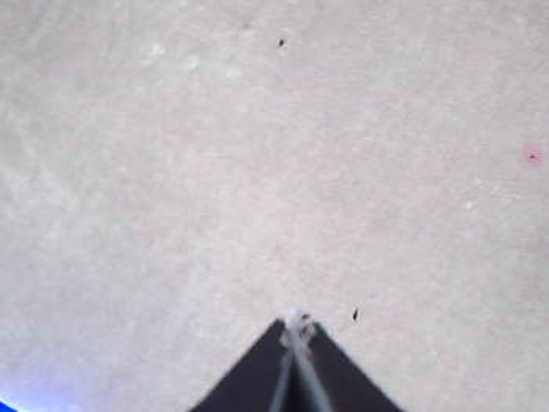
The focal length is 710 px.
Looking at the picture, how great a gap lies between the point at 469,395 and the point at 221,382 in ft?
1.018

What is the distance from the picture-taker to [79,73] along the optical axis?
43.3 cm

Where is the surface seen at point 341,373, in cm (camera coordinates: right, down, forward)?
(1.0, 2.5, 10.6)

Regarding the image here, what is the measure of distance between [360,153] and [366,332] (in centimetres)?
10.1

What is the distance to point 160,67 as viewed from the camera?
428mm

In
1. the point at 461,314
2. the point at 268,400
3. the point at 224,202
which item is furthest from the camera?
the point at 224,202

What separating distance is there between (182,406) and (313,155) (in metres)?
0.158

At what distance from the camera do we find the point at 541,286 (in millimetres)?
383

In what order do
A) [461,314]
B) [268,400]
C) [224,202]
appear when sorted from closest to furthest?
[268,400] → [461,314] → [224,202]

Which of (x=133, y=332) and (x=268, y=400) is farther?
(x=133, y=332)

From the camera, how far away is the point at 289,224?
40.5 cm

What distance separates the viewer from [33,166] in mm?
428

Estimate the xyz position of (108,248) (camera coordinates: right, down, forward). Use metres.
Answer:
(-0.096, 0.025, 0.415)

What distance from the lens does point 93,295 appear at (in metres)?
0.412

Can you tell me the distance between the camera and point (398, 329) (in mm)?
389

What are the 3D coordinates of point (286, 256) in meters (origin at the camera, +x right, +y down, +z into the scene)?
(0.007, 0.029, 0.402)

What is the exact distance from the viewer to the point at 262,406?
0.094 metres

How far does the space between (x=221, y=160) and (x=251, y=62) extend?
62 millimetres

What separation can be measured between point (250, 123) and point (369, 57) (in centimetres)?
8.0

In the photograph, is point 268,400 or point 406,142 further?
point 406,142

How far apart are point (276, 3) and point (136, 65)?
9.2 centimetres

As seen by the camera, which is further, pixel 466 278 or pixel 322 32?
pixel 322 32

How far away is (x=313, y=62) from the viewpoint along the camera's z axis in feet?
1.372
